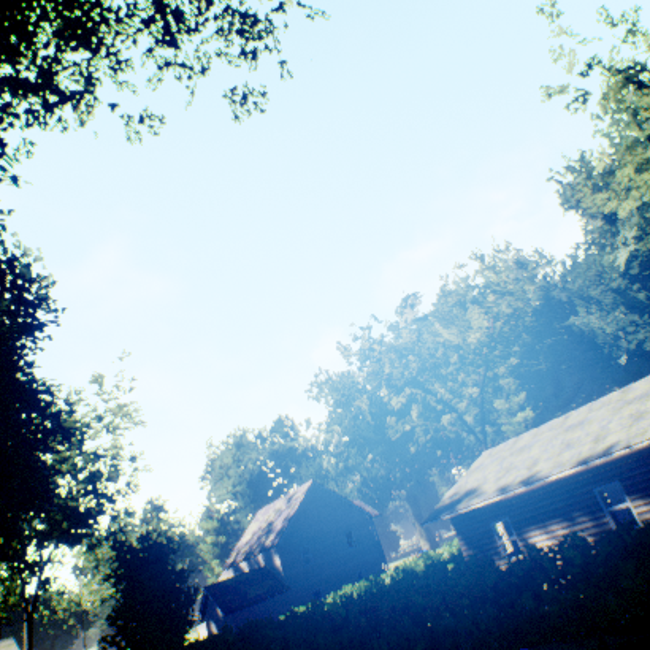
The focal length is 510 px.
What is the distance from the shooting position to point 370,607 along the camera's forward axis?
13190 mm

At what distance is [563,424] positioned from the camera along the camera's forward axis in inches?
878

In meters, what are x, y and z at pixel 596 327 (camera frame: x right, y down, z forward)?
(33.33, 0.33, 59.57)

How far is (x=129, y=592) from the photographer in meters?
22.2

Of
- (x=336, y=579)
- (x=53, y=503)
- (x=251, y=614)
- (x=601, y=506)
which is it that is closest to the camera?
(x=601, y=506)

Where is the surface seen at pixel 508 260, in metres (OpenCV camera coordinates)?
(25.76, -8.90, 69.00)

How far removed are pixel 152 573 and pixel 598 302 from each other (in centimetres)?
4852

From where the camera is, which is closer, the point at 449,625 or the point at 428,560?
the point at 449,625

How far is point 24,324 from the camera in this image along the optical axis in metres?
22.9

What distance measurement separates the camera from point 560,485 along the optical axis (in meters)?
18.6

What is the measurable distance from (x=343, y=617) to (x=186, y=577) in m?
10.9

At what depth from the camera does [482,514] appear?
21.4m

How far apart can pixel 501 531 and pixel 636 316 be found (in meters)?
46.3

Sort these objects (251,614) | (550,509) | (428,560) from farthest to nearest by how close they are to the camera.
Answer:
(251,614)
(428,560)
(550,509)

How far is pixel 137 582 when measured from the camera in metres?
22.6

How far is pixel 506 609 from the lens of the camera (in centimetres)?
978

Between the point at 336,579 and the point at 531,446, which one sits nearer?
the point at 531,446

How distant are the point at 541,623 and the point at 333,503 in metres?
40.7

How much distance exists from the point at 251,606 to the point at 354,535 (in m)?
11.7

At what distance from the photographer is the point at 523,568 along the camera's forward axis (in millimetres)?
9681

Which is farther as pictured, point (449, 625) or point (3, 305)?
point (3, 305)

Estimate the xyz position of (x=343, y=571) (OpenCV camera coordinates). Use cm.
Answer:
(181, 2196, 4510)

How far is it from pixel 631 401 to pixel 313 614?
14.2 metres
